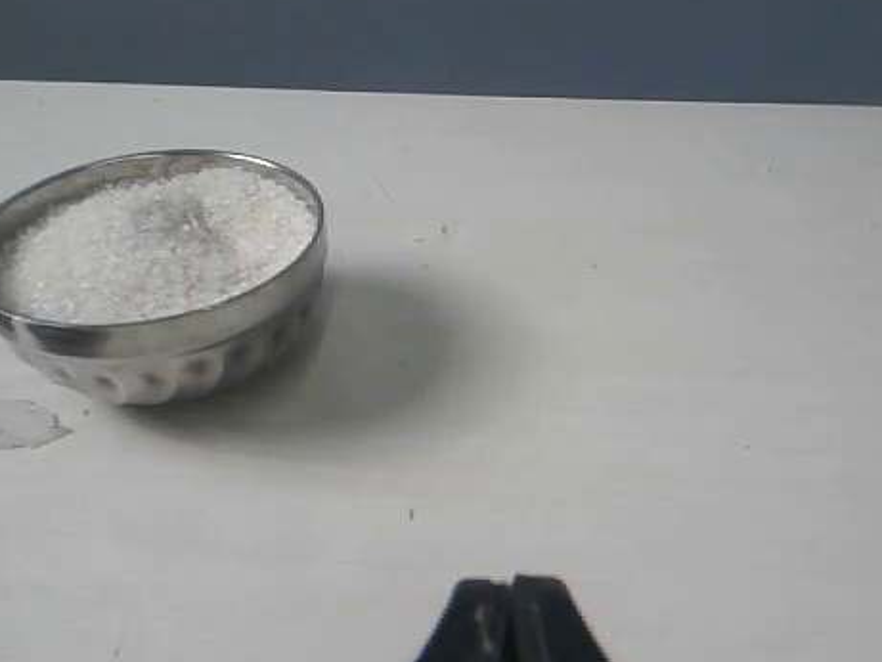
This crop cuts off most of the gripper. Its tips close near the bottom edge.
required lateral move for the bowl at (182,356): left
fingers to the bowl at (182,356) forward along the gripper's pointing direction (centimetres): 23.4
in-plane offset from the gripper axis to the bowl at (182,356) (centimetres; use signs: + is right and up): [-12.1, -3.9]
